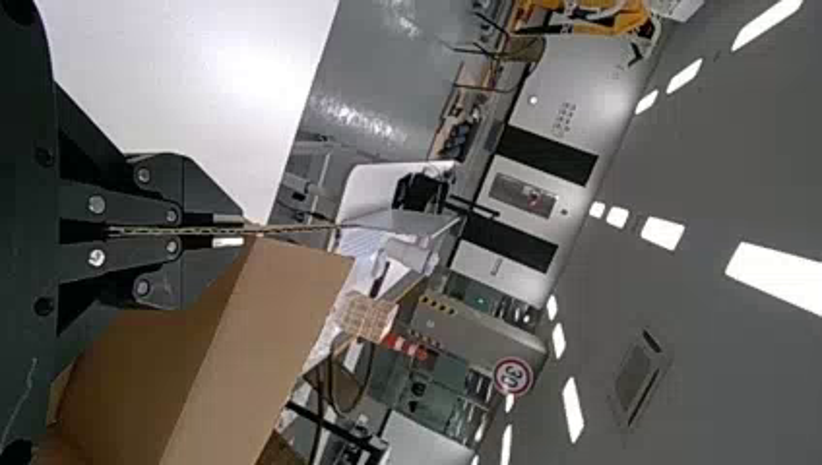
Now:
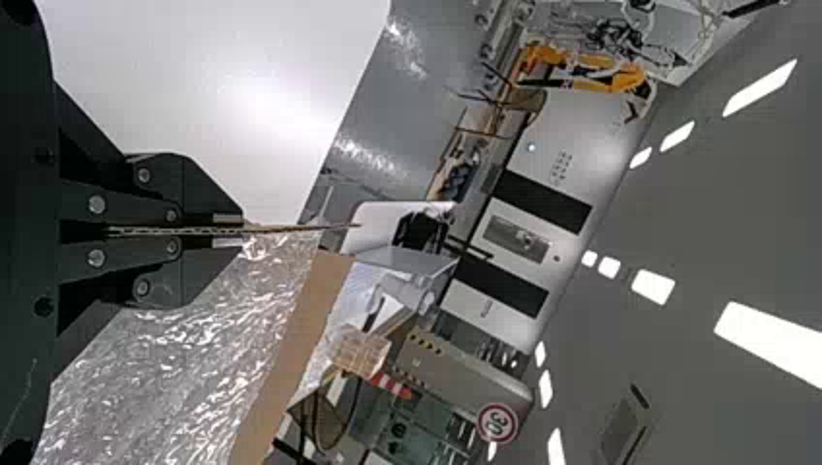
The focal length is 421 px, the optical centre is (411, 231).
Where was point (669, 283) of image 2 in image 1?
[679, 229]
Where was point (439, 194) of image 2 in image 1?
[440, 155]
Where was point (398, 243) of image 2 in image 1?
[398, 205]
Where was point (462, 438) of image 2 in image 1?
[480, 393]
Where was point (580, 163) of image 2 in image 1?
[584, 113]
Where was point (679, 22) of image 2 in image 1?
out of view
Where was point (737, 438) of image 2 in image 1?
[749, 375]
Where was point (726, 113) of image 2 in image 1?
[735, 46]
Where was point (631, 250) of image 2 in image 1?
[639, 200]
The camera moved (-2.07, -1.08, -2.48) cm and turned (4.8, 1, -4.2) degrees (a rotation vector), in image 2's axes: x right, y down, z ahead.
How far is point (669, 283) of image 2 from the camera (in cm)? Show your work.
Same point in image 1: (679, 229)
Lens distortion: small
With the camera's turn undone = (679, 229) rotated by (-4.8, -1, 4.2) degrees = (668, 283)
Shift in x = 668 − 669 = -1 px, too small to triangulate
Depth by eye ≈ 447.7 cm
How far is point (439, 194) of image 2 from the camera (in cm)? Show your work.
Same point in image 1: (440, 155)
Lens distortion: small
With the camera's turn undone = (440, 155) rotated by (-4.8, -1, 4.2) degrees = (436, 193)
Shift in x = 436 − 439 = -3 px, too small to triangulate
Depth by eye ≈ 510.8 cm
